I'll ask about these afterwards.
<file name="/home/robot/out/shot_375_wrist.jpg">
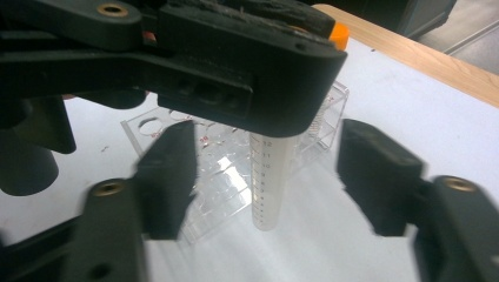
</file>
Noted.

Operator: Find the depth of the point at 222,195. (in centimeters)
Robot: 20.9 cm
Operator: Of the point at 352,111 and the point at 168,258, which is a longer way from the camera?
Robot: the point at 352,111
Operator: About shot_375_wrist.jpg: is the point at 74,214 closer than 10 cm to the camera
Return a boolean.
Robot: false
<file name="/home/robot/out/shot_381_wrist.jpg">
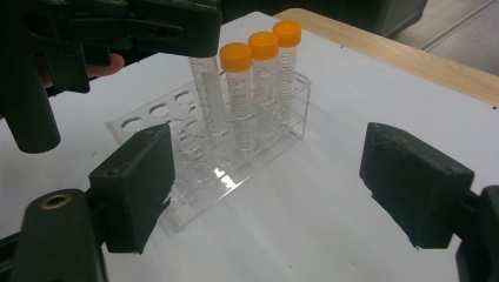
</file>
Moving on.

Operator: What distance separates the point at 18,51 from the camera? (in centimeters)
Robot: 10.1 cm
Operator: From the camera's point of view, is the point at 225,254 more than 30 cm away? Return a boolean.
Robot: false
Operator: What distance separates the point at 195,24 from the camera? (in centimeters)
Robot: 12.1 cm
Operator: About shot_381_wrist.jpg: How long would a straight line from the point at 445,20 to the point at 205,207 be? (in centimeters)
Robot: 234.4 cm
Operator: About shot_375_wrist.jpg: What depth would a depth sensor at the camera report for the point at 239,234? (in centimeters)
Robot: 20.0 cm
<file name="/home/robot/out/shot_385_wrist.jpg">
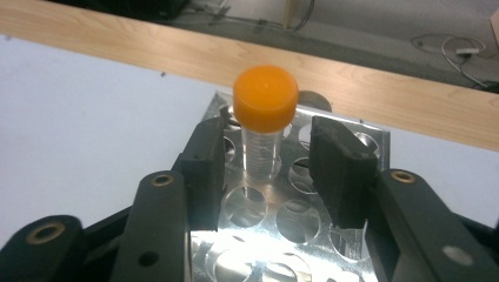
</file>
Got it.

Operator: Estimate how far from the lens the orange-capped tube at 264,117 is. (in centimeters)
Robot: 8.0 cm
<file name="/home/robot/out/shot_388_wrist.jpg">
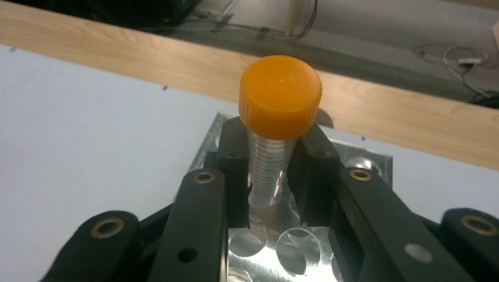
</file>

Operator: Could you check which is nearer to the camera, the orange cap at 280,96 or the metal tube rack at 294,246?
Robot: the orange cap
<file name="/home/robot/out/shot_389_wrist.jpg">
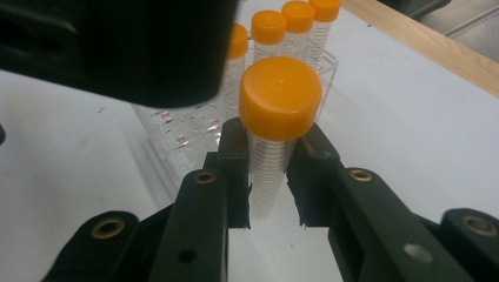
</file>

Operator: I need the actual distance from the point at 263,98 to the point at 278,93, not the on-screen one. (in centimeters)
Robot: 0.4 cm
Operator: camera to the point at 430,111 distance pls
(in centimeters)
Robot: 26.8 cm
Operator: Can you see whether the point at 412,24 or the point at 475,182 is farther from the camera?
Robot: the point at 412,24
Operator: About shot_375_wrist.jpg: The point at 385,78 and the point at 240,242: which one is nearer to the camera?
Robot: the point at 240,242
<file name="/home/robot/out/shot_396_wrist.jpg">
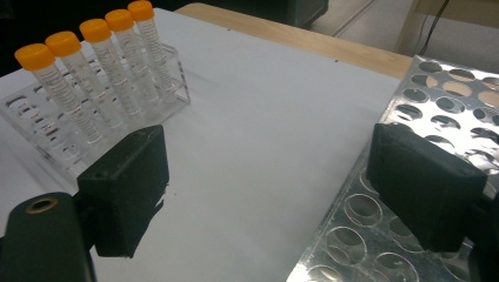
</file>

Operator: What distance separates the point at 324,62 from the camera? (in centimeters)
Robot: 36.6 cm
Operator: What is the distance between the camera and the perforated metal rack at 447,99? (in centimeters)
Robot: 19.3 cm
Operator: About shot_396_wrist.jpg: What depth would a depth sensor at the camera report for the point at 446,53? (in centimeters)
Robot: 157.5 cm
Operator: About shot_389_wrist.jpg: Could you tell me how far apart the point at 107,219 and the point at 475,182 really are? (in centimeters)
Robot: 28.1 cm
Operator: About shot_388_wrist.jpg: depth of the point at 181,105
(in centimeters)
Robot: 25.3 cm
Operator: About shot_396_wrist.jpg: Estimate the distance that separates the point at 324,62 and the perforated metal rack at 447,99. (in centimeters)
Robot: 19.6 cm
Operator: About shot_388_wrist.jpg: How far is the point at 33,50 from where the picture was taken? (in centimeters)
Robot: 33.0 cm
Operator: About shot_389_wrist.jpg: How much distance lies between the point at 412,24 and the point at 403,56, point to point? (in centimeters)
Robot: 12.2 cm
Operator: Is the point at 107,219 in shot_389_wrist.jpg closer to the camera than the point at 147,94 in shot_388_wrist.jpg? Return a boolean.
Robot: true
